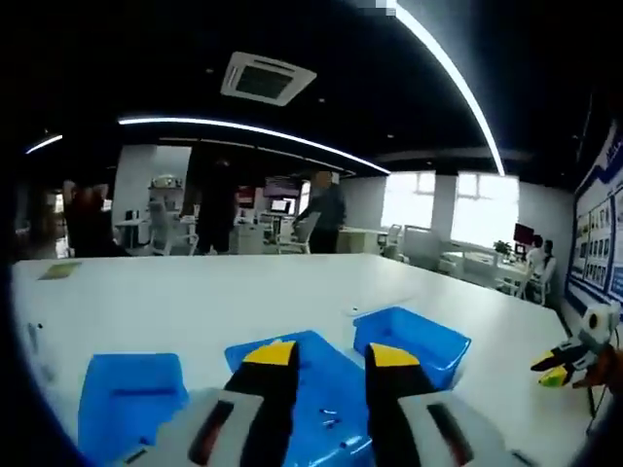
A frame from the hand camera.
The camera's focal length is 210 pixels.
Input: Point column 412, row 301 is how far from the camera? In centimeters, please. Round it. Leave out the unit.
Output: 55
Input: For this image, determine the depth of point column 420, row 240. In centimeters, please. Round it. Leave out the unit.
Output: 210
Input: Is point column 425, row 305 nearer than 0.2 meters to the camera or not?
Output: No
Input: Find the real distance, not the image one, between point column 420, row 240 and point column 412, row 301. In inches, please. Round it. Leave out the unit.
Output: 69
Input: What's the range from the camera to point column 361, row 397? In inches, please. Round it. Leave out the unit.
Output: 7
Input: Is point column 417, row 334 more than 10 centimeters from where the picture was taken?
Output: Yes
